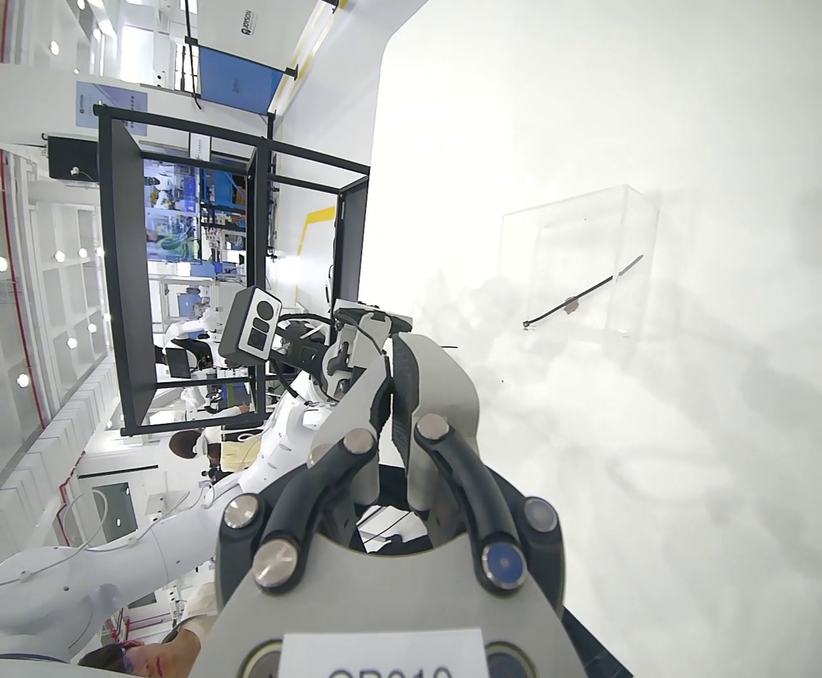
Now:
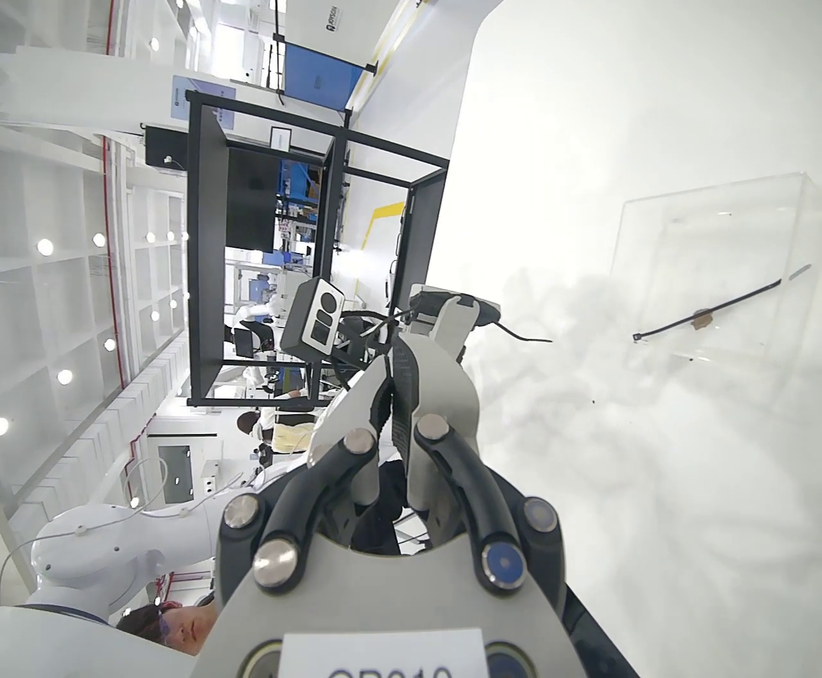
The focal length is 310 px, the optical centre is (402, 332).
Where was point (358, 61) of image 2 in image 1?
[277, 65]
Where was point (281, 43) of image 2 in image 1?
[194, 46]
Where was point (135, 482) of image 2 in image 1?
[71, 530]
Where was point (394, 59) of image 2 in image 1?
[314, 63]
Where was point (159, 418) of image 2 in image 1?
[89, 456]
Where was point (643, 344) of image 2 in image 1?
[532, 329]
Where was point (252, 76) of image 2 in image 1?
[164, 79]
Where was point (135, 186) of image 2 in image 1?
[39, 201]
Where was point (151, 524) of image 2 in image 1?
[99, 559]
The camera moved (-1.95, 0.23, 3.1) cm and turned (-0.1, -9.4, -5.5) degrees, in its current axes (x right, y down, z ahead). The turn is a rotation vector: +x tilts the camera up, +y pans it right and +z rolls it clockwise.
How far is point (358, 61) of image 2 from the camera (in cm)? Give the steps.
Match in image 1: (277, 65)
Lens distortion: too large to triangulate
Estimated depth ≈ 297.1 cm
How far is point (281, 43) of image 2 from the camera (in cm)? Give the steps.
Match in image 1: (194, 46)
Lens distortion: too large to triangulate
Estimated depth ≈ 283.9 cm
